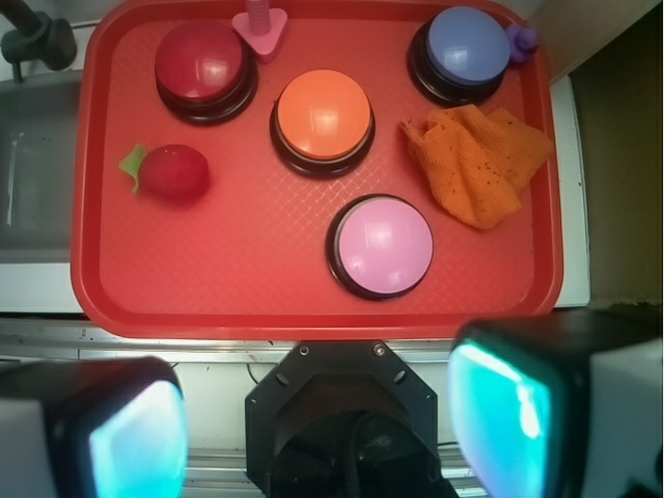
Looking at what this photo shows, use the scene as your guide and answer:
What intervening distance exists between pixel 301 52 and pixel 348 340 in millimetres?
247

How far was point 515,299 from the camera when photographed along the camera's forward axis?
0.282 m

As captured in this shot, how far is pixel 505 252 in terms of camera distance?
28.4cm

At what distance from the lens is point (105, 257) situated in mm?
277

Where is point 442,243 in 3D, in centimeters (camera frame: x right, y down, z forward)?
(10.6, -0.9, 28.3)

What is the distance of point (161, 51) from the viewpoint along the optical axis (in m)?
0.258

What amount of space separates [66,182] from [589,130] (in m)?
0.486

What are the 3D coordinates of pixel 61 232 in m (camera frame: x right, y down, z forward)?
(-0.240, -0.020, 0.310)

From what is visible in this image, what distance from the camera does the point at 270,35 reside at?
28.1 centimetres

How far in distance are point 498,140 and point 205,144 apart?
0.240m

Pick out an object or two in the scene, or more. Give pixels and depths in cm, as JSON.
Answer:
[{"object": "red button", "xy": [204, 67], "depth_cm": 25.6}, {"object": "fuzzy red plush fruit", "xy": [173, 172], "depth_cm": 24.4}, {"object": "red tray", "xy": [240, 292], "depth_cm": 27.9}]

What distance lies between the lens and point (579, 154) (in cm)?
29.1

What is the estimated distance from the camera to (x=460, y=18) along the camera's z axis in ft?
0.865

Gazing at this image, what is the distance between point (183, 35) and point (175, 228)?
0.152m

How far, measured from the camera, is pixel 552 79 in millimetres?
287
